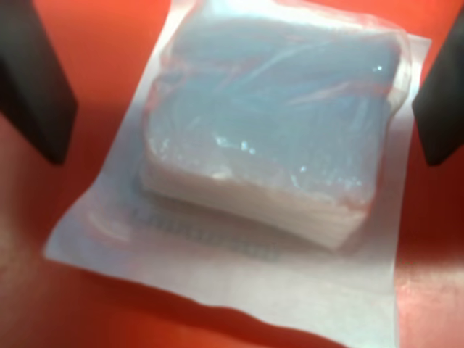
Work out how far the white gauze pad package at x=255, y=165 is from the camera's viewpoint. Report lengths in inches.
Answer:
around 3.3 in
